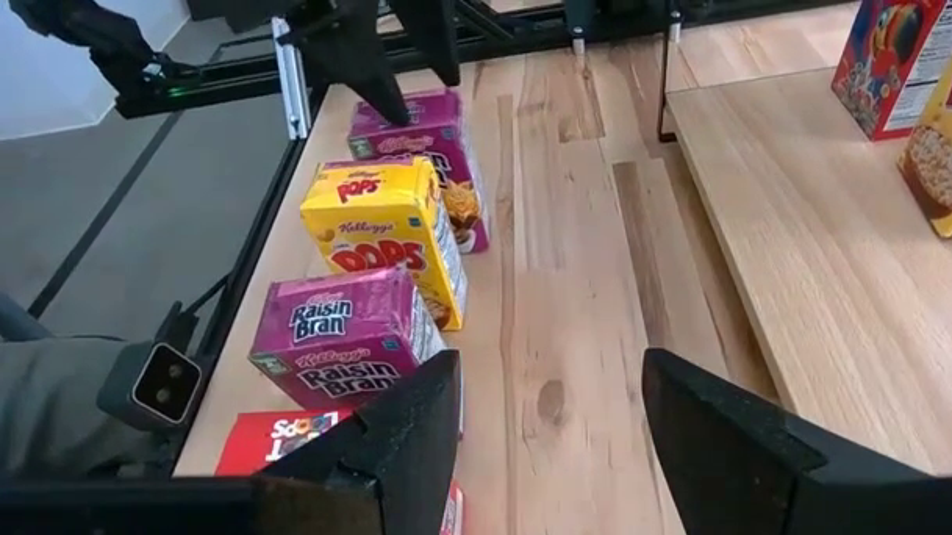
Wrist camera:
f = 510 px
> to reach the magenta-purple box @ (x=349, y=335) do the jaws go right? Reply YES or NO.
NO.
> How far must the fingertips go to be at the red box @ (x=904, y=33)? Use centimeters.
35.2
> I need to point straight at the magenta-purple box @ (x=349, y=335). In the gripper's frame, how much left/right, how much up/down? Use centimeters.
left 8.1 and down 4.3
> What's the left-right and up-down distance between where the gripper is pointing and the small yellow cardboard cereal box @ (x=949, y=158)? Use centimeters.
right 23.5 and up 2.2
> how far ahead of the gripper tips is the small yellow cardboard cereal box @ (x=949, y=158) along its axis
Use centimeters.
19.3
